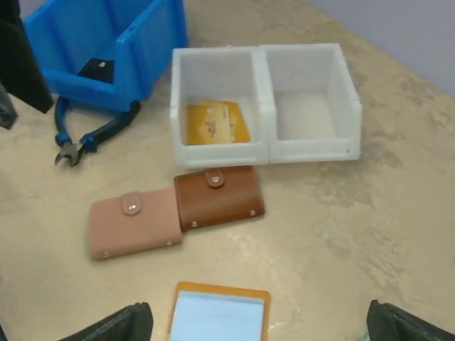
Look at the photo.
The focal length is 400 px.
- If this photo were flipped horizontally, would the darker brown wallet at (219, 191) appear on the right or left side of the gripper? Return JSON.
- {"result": "right"}
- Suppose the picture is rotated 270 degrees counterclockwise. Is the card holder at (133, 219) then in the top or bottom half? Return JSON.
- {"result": "top"}
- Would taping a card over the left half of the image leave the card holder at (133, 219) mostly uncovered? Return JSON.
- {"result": "no"}
